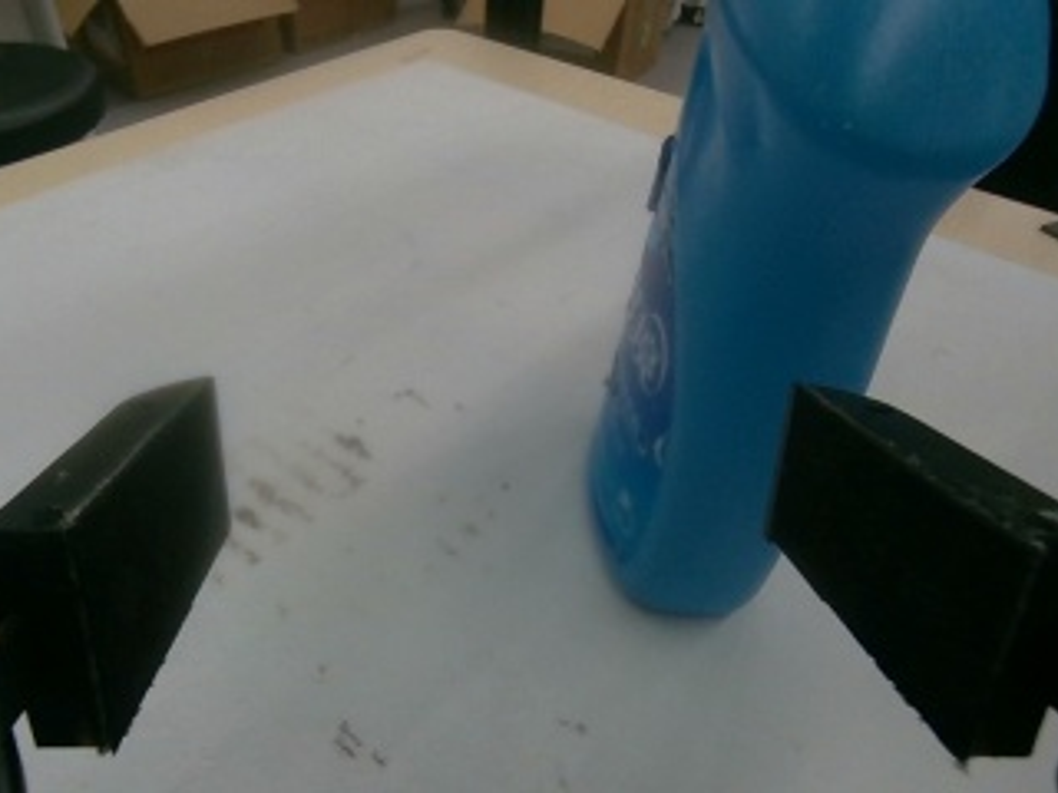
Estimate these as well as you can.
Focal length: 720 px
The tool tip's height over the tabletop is 10.8 cm.
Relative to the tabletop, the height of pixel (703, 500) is 5.4 cm.
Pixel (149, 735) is 0.0 cm above the tabletop.
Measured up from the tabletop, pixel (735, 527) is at 4.7 cm.
